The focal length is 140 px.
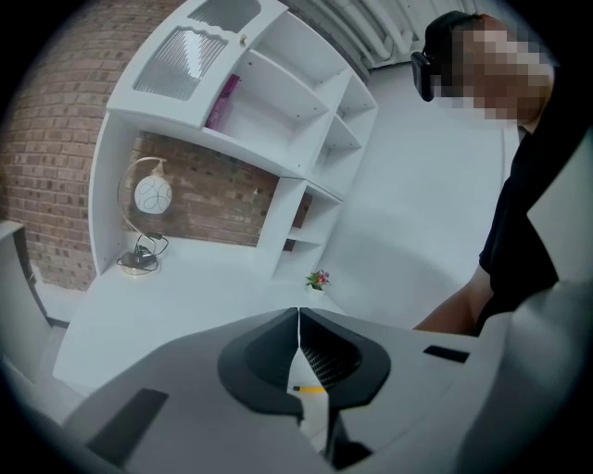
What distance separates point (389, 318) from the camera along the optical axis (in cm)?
62.4

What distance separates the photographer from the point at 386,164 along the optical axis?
2.411 ft

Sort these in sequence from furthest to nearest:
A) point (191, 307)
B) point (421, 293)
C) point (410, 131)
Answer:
point (410, 131) → point (421, 293) → point (191, 307)

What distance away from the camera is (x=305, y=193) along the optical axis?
883 millimetres

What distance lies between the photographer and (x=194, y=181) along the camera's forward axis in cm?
56.3

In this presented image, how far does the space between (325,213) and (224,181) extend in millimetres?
588

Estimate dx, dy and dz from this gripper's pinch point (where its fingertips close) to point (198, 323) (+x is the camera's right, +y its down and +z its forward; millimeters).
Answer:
(-306, 207, 223)

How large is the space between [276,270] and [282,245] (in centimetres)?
23.6

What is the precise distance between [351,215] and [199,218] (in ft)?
3.008

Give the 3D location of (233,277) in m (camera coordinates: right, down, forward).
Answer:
(-0.297, 0.186, 0.613)

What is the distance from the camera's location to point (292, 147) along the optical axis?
0.637 metres

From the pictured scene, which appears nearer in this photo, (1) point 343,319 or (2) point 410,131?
(1) point 343,319

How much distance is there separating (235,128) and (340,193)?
0.603 meters

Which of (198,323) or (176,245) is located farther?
(176,245)

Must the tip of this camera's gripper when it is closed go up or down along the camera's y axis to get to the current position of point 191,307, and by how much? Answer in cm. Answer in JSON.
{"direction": "down", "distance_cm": 17.8}

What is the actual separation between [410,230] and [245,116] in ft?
3.258

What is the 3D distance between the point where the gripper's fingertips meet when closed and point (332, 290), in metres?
0.911

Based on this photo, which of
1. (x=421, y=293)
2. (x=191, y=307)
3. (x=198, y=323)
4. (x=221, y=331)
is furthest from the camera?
(x=421, y=293)

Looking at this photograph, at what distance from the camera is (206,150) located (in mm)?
535

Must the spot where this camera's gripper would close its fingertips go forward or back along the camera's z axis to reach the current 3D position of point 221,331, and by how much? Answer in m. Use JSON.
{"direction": "back", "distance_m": 0.046}

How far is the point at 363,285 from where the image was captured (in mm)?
773

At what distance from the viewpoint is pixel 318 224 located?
2.777ft

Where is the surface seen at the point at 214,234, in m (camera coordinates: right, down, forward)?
(-0.468, -0.019, 0.727)

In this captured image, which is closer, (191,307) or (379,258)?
(191,307)

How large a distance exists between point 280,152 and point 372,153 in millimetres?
637

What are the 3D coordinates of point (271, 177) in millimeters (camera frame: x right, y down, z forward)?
(-155, -364, 787)

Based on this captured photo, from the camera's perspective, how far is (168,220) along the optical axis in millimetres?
552
